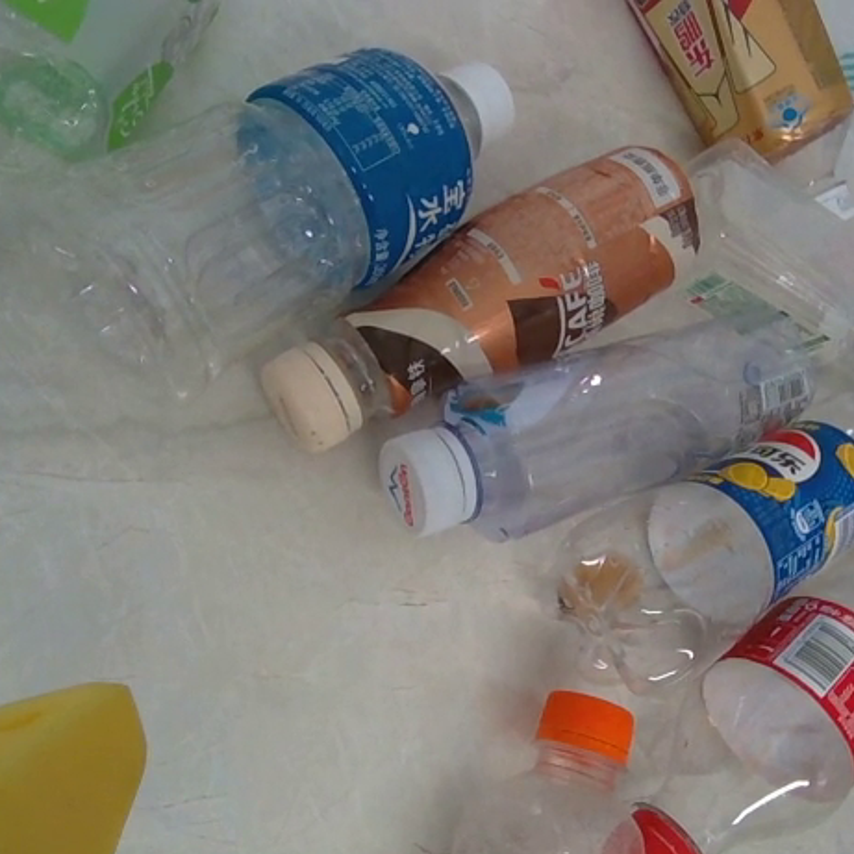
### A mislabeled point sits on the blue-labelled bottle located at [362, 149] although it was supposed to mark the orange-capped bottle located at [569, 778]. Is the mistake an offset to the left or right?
Left.

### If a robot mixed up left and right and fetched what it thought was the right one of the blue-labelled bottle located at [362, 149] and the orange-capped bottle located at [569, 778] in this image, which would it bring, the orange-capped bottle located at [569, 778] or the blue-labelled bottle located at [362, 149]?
The blue-labelled bottle.

